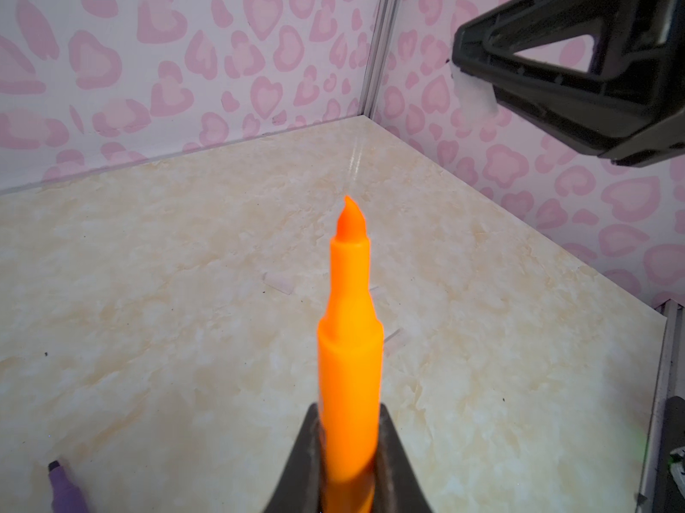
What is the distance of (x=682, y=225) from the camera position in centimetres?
45.0

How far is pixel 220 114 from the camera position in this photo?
54.2 cm

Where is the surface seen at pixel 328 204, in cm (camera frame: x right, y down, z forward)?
(-2.5, -8.2, 48.2)

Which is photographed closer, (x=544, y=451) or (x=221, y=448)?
(x=221, y=448)

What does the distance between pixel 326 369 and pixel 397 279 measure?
35.1 centimetres

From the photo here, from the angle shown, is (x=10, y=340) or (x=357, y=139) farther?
(x=357, y=139)

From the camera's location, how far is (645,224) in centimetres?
48.0

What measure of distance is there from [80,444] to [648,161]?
0.41m

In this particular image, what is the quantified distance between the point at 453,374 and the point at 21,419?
395 mm

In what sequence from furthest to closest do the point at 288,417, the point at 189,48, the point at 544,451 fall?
the point at 189,48, the point at 544,451, the point at 288,417

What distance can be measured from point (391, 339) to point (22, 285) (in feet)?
1.31

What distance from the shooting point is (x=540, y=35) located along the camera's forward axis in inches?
5.24

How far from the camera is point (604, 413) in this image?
1.077ft

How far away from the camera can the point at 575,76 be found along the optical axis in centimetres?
11.0

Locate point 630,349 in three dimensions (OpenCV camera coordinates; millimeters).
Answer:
(404, 122, 398)

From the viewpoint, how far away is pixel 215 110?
0.53m

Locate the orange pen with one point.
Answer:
(348, 355)

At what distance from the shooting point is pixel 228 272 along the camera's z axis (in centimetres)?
35.9
